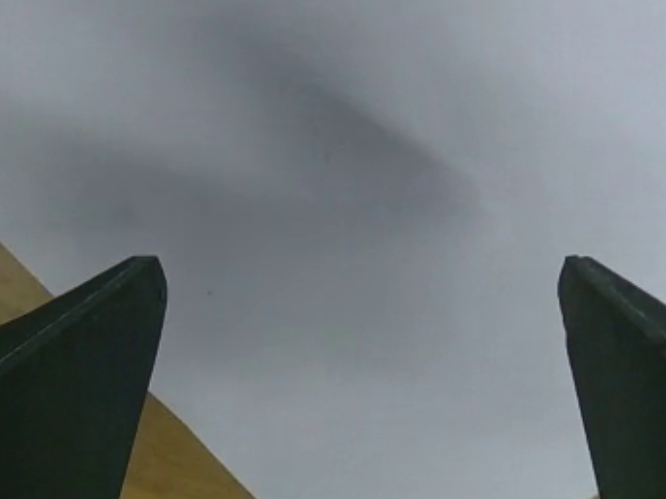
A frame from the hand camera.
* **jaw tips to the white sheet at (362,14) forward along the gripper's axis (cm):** 5.3
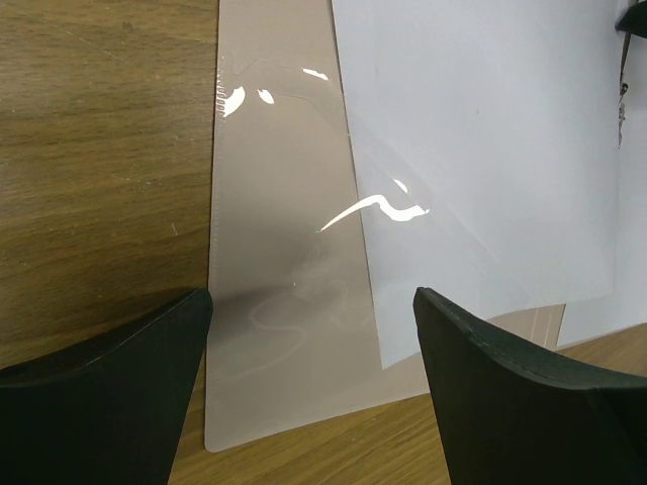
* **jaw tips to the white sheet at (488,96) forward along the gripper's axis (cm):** 11.5
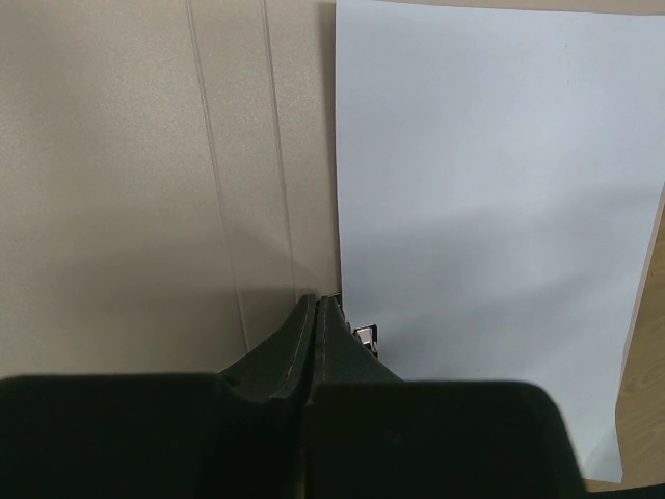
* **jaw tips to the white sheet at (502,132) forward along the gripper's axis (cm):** 6.2
